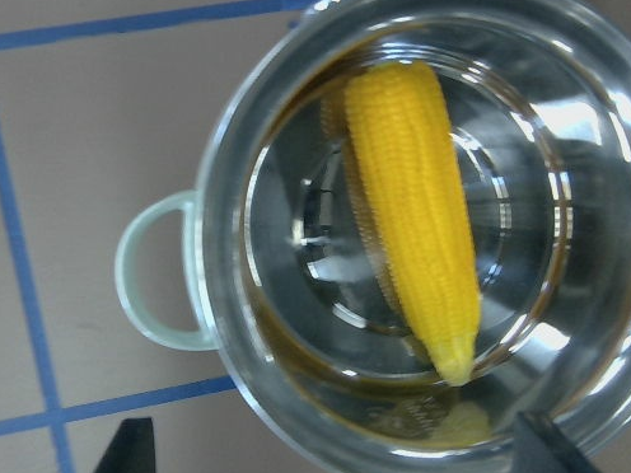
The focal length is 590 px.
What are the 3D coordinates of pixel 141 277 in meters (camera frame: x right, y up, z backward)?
(-0.112, -0.027, -0.375)

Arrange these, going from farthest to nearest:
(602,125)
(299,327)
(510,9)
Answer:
(299,327) > (602,125) > (510,9)

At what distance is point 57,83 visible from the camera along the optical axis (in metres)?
0.353

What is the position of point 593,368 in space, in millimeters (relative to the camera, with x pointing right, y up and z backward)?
(140, -66, -306)

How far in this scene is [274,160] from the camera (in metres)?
0.333

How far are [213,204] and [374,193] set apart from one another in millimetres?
92

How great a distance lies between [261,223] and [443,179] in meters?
0.105

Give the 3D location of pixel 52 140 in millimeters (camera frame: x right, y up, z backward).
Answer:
(-164, 60, -357)

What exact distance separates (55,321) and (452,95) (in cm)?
28.0

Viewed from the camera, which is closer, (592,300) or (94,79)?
(592,300)

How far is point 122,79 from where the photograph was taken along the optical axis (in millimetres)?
359

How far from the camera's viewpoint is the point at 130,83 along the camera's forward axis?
36.1 centimetres

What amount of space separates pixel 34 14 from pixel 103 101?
65 mm

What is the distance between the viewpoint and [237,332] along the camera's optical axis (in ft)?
0.887

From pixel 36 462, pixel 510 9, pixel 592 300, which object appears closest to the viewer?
pixel 510 9

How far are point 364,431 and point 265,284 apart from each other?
0.328ft

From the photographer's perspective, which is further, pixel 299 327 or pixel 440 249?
pixel 299 327

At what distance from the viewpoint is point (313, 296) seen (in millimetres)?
356

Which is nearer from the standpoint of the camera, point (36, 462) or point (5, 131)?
point (5, 131)

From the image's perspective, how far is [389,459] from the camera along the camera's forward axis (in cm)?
28.7

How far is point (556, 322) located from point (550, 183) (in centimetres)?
7.7

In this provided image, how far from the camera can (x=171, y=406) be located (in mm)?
388

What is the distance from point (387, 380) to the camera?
1.146 ft
